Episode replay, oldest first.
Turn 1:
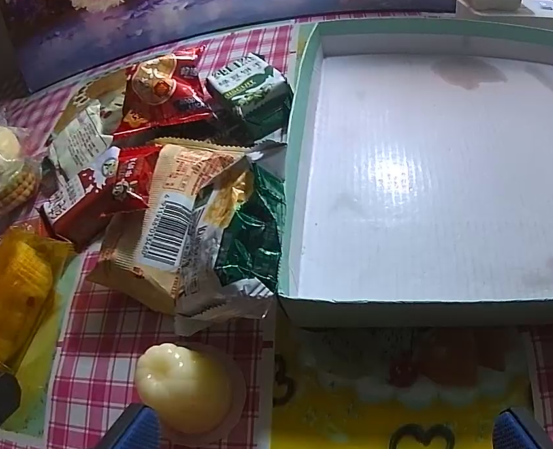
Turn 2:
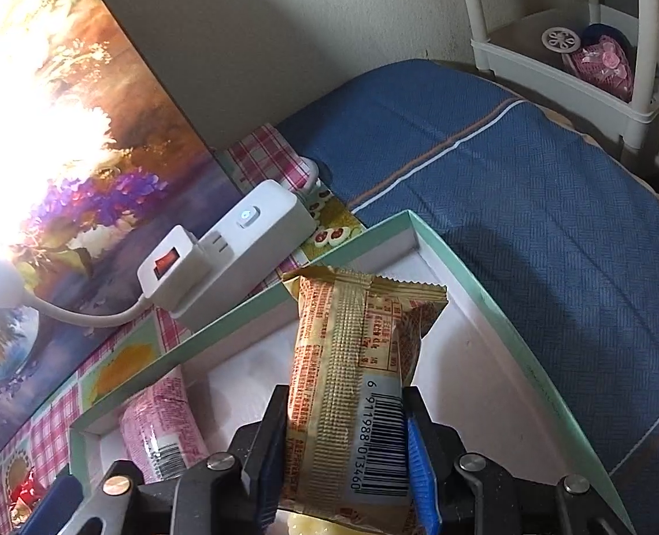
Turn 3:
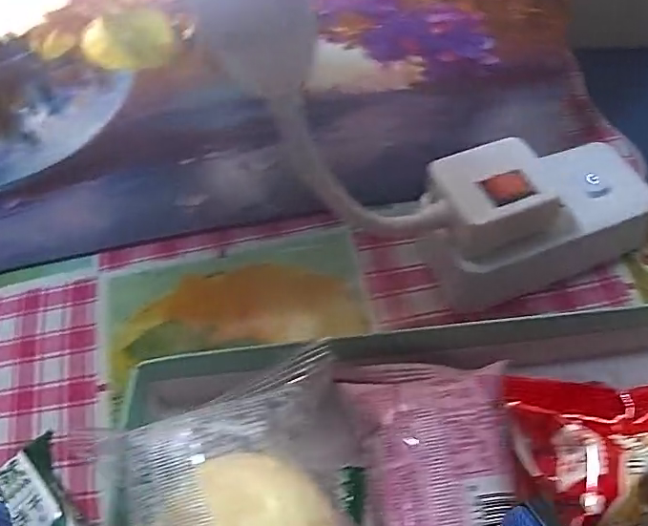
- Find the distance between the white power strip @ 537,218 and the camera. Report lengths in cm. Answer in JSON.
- {"value_cm": 22.3}
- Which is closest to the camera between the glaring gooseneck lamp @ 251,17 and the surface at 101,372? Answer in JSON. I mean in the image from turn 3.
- {"value": "glaring gooseneck lamp @ 251,17"}
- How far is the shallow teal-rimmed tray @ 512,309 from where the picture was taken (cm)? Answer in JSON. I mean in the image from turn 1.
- {"value_cm": 13.5}
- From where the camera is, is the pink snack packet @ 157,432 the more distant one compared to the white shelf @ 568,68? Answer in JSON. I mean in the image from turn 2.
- {"value": false}
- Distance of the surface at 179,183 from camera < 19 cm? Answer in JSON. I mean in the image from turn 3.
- {"value": false}
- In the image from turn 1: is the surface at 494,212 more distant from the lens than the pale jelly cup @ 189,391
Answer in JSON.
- {"value": true}
